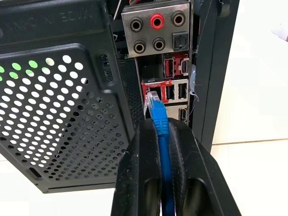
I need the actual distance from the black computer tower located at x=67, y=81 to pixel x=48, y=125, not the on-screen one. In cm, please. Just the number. 4.8
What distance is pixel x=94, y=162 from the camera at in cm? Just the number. 17.3
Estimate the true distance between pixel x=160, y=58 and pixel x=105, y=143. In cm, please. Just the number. 8.7
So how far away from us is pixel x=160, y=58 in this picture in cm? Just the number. 11.8
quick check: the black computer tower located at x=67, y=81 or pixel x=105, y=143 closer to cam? black computer tower located at x=67, y=81
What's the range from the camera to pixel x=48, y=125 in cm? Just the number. 14.0
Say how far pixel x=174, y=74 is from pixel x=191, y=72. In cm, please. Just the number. 1.1
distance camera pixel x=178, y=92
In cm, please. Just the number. 13.0
